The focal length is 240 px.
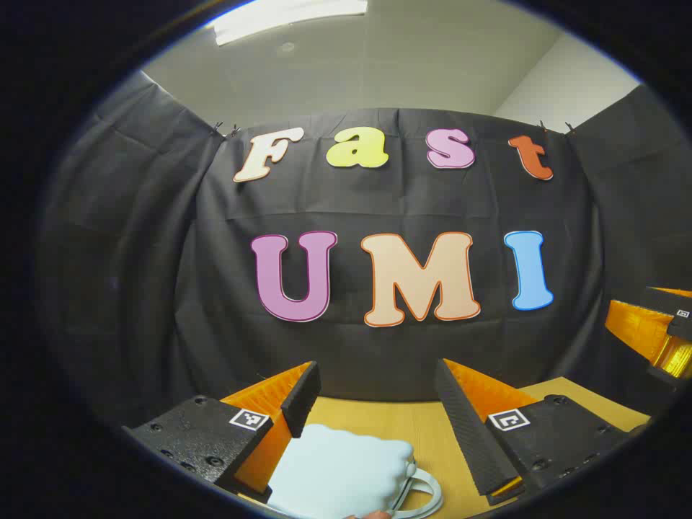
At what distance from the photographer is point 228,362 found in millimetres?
745

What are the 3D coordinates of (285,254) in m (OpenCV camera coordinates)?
(-0.193, -0.017, 0.719)

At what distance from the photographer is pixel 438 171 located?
0.687m

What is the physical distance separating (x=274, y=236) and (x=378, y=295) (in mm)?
394

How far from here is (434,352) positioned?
59.0 cm

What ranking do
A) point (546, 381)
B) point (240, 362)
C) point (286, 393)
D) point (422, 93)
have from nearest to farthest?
point (286, 393)
point (546, 381)
point (240, 362)
point (422, 93)

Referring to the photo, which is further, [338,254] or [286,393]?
[338,254]

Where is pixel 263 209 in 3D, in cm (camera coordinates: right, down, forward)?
(-29.9, -20.1, 77.2)

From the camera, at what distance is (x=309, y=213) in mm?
731

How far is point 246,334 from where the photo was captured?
732 millimetres

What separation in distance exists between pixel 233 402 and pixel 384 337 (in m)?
0.598

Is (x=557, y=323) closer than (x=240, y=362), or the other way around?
(x=557, y=323)

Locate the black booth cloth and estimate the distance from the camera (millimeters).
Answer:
(380, 360), 621 millimeters

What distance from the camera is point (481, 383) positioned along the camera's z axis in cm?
9.2

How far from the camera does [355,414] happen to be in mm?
530

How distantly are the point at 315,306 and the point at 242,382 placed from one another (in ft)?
1.691

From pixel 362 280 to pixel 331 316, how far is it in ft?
0.499

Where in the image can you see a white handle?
(424, 485)

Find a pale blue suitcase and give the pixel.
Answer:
[344,468]

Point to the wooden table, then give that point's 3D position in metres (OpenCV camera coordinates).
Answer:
(424,425), at (0.182, 0.492, 0.425)

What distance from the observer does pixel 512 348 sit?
534mm
